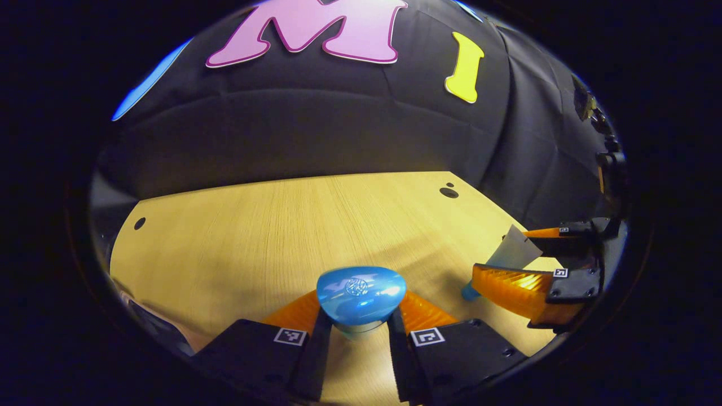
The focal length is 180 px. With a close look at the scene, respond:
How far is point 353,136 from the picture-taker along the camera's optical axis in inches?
15.34

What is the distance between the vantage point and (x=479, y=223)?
383 millimetres

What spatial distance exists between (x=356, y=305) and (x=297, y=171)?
1.315ft

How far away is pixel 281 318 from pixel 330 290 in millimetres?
39

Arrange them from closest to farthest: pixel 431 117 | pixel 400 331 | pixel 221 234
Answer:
pixel 400 331 < pixel 221 234 < pixel 431 117

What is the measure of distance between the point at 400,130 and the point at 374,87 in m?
0.145

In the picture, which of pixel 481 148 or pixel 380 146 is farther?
pixel 481 148

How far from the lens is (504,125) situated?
19.20 inches

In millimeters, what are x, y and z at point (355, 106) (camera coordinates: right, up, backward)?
(-21, 239, -328)

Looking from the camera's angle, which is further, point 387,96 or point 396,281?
point 387,96

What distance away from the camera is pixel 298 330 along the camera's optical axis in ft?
0.233

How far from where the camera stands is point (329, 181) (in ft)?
1.466

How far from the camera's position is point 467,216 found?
40.2cm

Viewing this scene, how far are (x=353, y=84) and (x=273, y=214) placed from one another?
33.1 centimetres

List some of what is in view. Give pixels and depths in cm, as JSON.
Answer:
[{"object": "pale wooden counter", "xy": [293, 225], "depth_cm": 30.4}, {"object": "upright blue-capped bottle", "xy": [361, 294], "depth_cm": 9.1}]

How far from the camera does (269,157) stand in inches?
14.03

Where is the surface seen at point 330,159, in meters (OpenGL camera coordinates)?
(-0.082, 0.129, -0.424)

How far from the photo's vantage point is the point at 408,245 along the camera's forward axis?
0.303 meters
